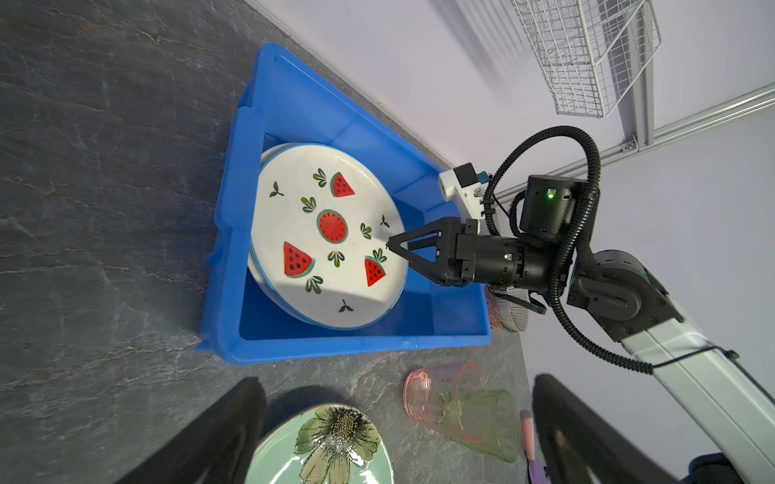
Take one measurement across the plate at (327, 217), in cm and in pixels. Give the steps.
Actual span ~ 20.0 cm
Opposite edges: (319, 324), (342, 152)
Span in the image = sqrt((342 - 319)**2 + (324 - 152)**2) = 174 px
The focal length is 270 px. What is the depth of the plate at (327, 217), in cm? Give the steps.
Distance = focal length * actual span / span in the image = 270 * 20.0 / 174 = 31.0 cm
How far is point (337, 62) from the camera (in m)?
0.473
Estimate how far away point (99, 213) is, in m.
0.202
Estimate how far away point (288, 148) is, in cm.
28.7
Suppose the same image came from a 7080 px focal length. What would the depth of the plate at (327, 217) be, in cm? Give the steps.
Distance = focal length * actual span / span in the image = 7080 * 20.0 / 174 = 813.8 cm
